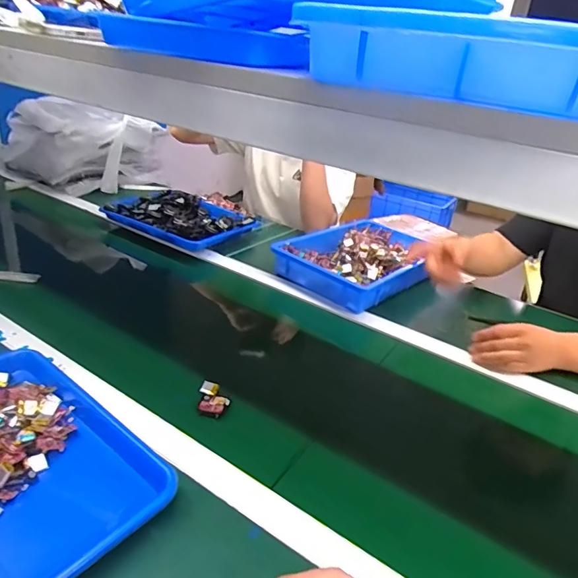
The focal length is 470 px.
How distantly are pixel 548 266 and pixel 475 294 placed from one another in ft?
0.59

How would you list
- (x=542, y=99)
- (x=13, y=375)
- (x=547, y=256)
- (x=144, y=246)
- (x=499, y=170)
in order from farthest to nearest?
(x=144, y=246)
(x=547, y=256)
(x=13, y=375)
(x=499, y=170)
(x=542, y=99)

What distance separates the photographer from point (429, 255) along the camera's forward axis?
0.83 meters

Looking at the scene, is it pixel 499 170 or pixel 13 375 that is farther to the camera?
pixel 13 375

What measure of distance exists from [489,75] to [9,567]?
565 mm

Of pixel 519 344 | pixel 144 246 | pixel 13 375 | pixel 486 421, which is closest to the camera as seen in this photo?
pixel 13 375

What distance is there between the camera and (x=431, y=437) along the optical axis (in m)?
1.23

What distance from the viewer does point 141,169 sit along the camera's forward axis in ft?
4.39

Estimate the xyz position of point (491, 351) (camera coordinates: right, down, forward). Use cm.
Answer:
(32.4, 10.0, 74.6)

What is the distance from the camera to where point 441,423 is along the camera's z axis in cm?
122.5

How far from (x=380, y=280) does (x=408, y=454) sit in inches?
23.96

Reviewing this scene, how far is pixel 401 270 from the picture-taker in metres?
0.91

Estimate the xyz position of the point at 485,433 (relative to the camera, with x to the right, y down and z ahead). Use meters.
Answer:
(0.497, 0.363, 1.177)

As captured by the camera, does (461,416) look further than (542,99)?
Yes

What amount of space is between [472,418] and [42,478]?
102.0cm

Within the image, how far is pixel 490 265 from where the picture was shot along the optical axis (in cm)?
93.2

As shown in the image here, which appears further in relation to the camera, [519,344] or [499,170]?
[519,344]

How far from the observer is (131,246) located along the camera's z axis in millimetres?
1361

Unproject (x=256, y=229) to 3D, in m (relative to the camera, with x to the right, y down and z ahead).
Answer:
(-0.083, -0.151, 1.192)

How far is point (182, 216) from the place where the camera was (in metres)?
1.07

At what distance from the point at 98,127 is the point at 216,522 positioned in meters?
1.03

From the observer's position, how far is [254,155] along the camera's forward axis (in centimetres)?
127.5

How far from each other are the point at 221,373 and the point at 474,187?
1.91 m
